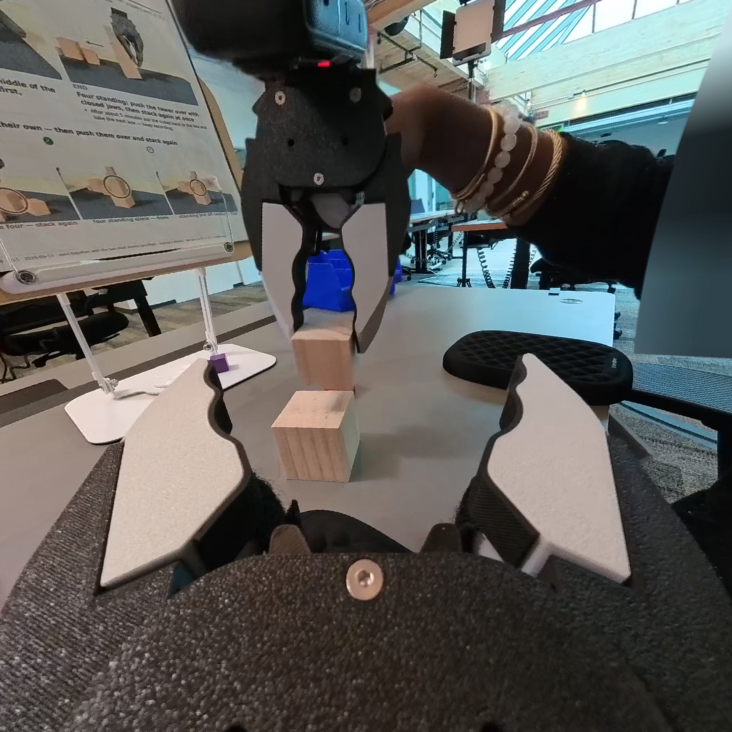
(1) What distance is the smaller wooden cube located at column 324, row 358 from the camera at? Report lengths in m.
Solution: 0.202 m
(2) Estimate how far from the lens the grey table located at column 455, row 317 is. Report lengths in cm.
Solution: 55.3 cm
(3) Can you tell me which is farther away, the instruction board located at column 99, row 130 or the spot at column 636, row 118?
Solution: the spot at column 636, row 118
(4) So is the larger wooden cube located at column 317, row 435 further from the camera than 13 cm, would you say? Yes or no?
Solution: yes
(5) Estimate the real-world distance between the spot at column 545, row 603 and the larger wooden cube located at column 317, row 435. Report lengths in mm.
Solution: 180 mm
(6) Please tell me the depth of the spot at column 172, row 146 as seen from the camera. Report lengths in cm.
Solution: 36.2 cm
